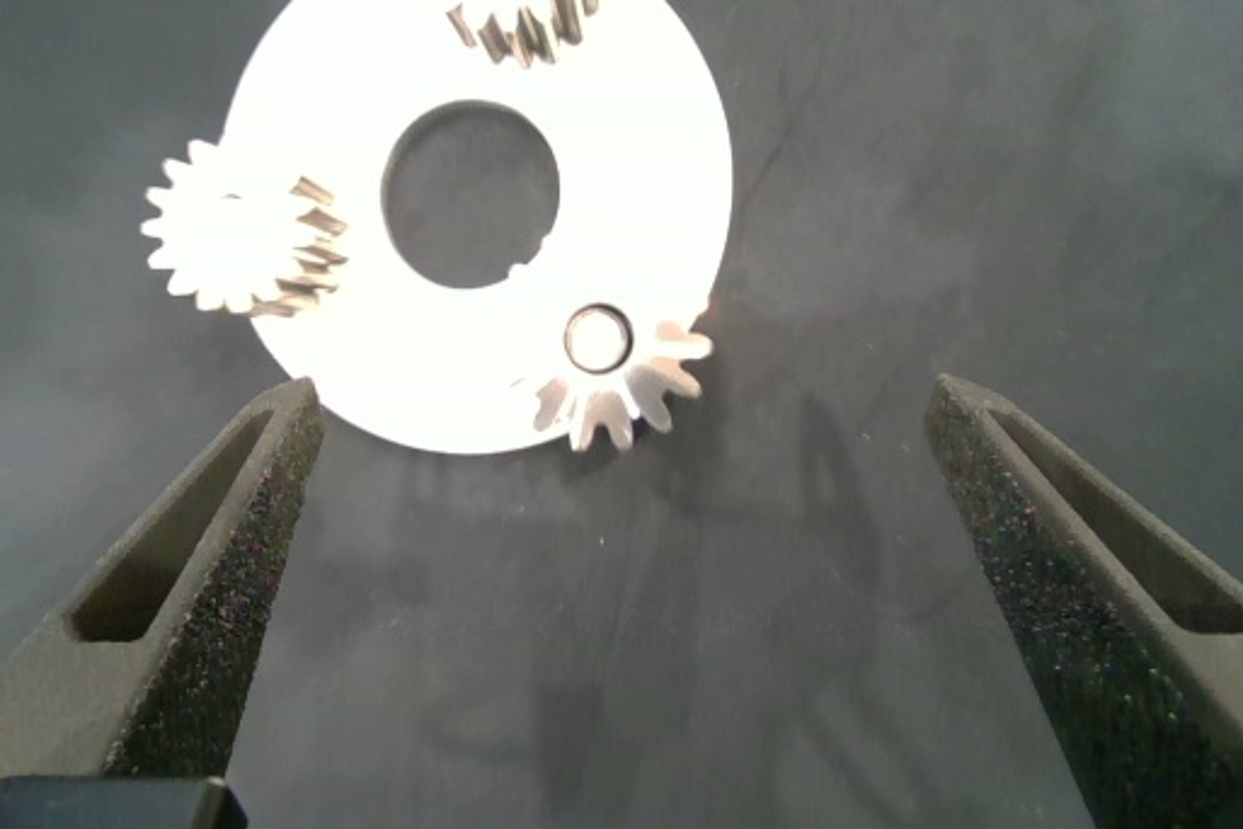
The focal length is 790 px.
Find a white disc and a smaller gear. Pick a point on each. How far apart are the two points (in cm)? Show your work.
White disc: at (425, 355), depth ≈ 21.7 cm
Smaller gear: at (253, 255), depth ≈ 19.1 cm
Offset in the image plane ≈ 4.4 cm
Depth offset = 21.7 - 19.1 = 2.6 cm
Distance = √(offset in the image plane² + depth offset²) = √(4.4² + 2.6²) = 5.1 cm
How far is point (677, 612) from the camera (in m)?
0.218
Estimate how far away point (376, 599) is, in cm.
22.9
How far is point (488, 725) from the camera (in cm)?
22.8
